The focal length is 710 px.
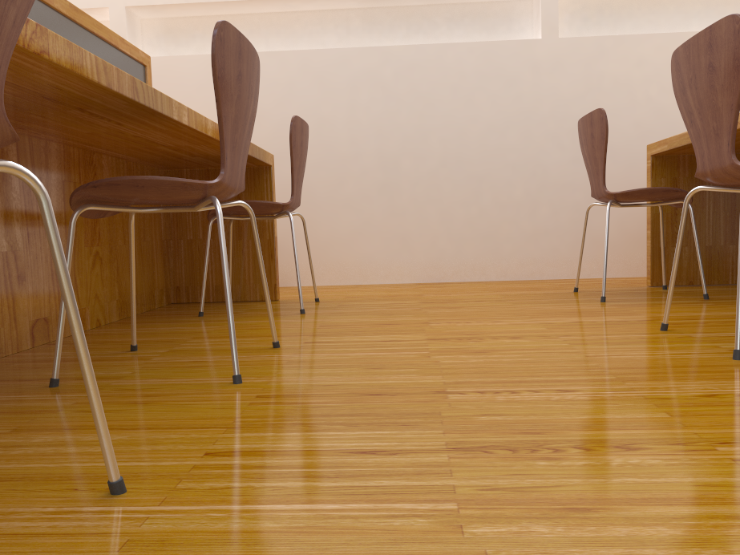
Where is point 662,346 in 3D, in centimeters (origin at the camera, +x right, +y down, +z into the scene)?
(66, 15, 161)

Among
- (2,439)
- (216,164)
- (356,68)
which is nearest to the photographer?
(2,439)

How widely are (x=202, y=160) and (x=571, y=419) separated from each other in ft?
6.36

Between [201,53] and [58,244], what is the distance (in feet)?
11.3

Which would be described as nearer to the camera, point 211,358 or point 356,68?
point 211,358

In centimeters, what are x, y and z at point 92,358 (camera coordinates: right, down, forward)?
(-66, 19, 168)

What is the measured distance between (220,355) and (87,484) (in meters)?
0.85

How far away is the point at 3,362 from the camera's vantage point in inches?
65.0

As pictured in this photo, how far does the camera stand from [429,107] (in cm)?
363

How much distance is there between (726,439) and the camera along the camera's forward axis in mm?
908

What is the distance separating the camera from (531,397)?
116cm

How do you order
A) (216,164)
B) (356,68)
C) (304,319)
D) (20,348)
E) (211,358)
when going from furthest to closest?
(356,68), (216,164), (304,319), (20,348), (211,358)

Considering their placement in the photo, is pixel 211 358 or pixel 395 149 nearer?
pixel 211 358

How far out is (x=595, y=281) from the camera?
135 inches

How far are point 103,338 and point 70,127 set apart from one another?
598mm

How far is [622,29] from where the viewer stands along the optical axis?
12.4 feet

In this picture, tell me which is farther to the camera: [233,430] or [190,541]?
[233,430]

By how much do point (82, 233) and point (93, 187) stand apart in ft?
2.91

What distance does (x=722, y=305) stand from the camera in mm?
2316

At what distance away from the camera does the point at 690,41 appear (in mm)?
1600

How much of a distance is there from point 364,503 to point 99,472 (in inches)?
13.5

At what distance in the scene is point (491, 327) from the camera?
6.51 feet

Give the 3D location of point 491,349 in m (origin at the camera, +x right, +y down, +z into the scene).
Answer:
(0.28, 0.17, 1.63)
